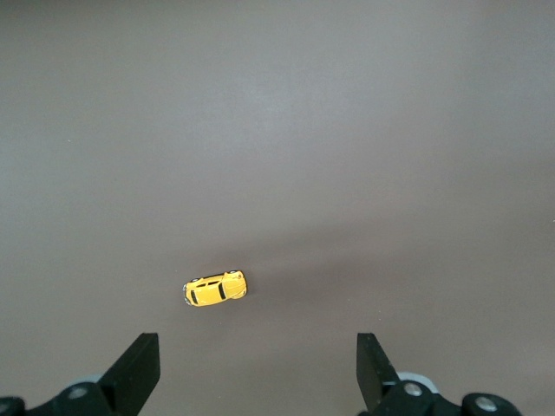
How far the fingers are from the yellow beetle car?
Close to 42.5 cm.
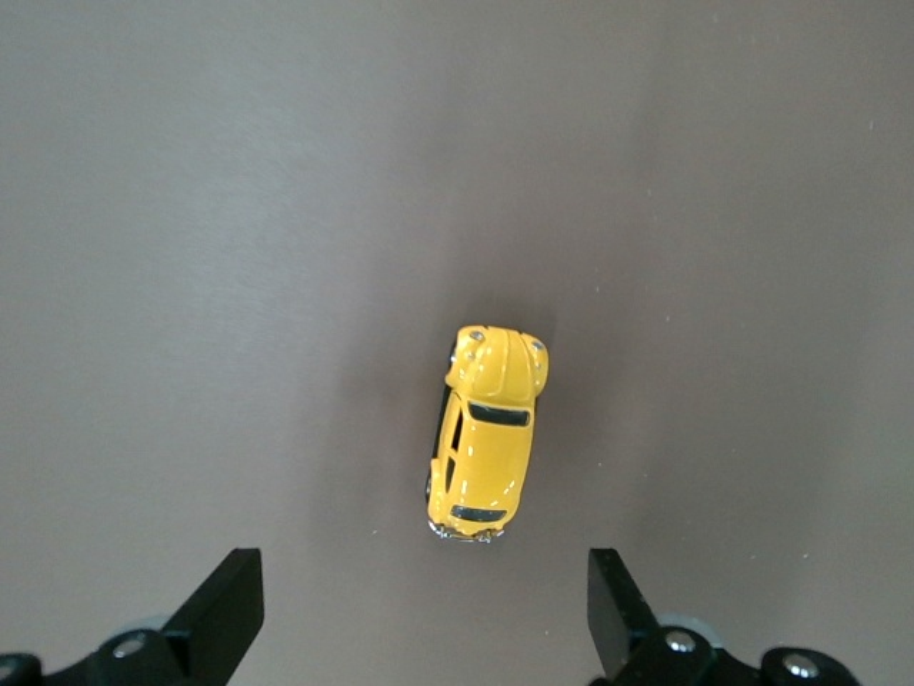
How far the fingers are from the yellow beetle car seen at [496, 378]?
Close to 11.1 cm.
